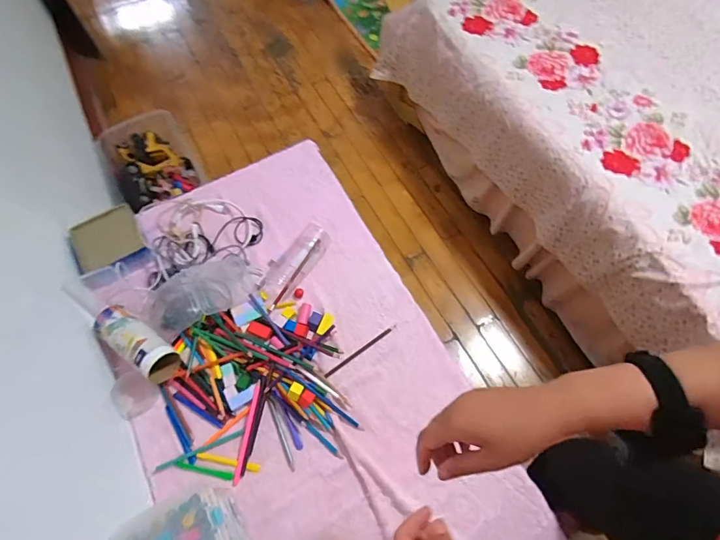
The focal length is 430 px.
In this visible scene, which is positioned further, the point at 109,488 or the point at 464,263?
the point at 464,263

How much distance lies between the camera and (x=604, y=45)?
122.9 centimetres

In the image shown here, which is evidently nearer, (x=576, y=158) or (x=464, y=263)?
(x=576, y=158)

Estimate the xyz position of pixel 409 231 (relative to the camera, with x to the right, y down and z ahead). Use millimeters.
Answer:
(166, -128, 1462)

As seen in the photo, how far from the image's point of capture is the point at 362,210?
1533 mm

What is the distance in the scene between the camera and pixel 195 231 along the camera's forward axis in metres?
0.872

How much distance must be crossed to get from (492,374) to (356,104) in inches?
44.35

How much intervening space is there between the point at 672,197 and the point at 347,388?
0.861m

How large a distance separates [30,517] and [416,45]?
1.424 meters

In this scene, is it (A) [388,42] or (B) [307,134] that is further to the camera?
(B) [307,134]

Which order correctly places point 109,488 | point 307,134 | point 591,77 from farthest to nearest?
1. point 307,134
2. point 591,77
3. point 109,488

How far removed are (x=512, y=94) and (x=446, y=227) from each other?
459 mm

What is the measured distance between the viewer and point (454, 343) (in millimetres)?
1321

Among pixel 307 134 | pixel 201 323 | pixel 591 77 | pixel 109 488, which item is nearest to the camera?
pixel 109 488

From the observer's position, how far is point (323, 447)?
2.416 ft

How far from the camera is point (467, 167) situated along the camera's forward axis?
135.7 centimetres

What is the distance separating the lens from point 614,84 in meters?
1.170

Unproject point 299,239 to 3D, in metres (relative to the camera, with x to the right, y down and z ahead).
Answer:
(-0.125, -0.064, 0.900)

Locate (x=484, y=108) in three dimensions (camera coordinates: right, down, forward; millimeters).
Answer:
(336, -435, 1170)

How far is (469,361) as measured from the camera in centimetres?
129.2

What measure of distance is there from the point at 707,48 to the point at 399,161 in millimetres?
930

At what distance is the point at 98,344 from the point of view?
2.558 ft

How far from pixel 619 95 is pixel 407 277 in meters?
0.766
